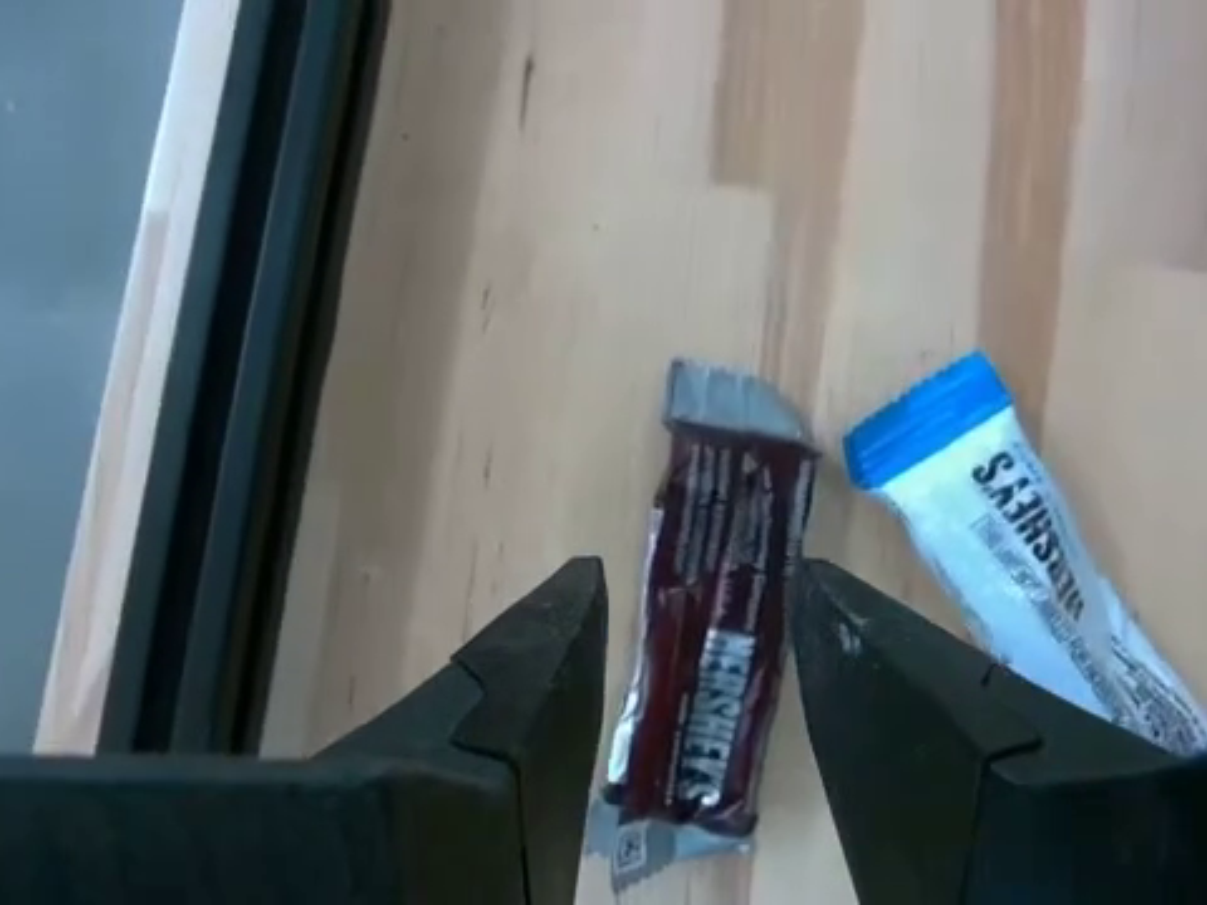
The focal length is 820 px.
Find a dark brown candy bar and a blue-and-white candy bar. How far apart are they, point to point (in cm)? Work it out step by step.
Dark brown candy bar: at (710, 639), depth ≈ 14.1 cm
Blue-and-white candy bar: at (1032, 566), depth ≈ 13.4 cm
Difference in the image plane ≈ 5.4 cm
Depth difference = 14.1 − 13.4 = 0.7 cm
Straight-line distance = √(difference in the image plane² + depth difference²) = √(5.4² + 0.7²) = 5.4 cm
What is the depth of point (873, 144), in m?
0.159
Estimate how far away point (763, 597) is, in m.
0.142
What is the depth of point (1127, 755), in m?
0.059
